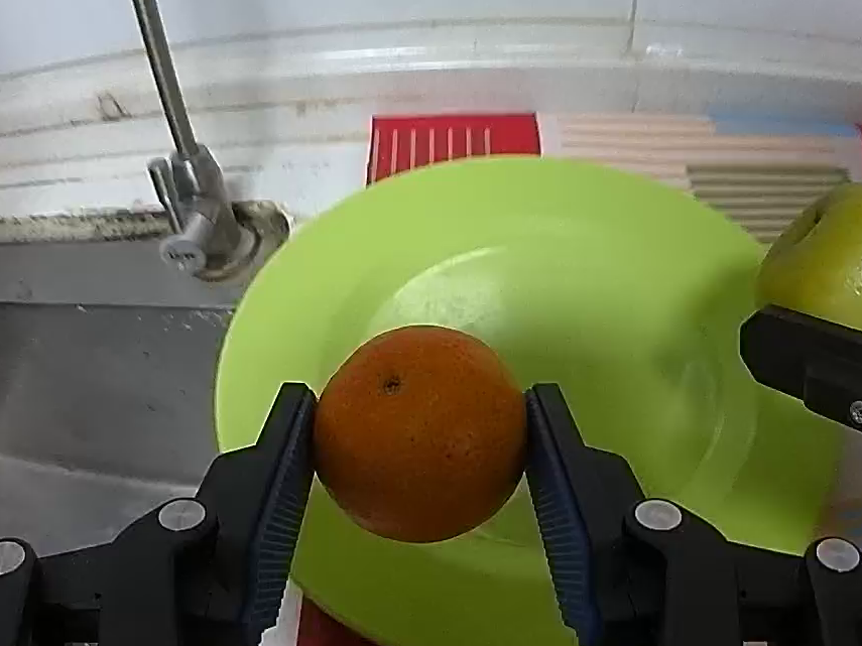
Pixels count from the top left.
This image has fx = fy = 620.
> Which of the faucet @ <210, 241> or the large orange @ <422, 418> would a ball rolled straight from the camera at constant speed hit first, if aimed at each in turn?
The large orange
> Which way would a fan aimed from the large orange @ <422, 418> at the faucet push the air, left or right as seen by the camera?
Left
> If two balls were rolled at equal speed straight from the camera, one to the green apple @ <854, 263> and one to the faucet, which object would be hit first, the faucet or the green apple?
The green apple
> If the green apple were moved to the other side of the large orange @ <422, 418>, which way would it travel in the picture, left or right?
Left
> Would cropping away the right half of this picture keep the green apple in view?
No
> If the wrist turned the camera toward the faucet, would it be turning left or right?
Left
